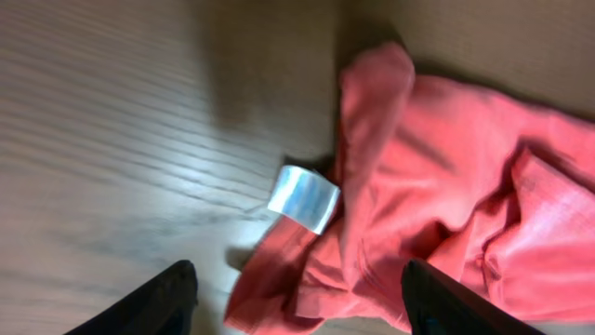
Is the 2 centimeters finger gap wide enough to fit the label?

nope

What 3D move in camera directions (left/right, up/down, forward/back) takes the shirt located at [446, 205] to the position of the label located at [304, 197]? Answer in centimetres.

left: 8.0, up: 0.4, forward: 0.7

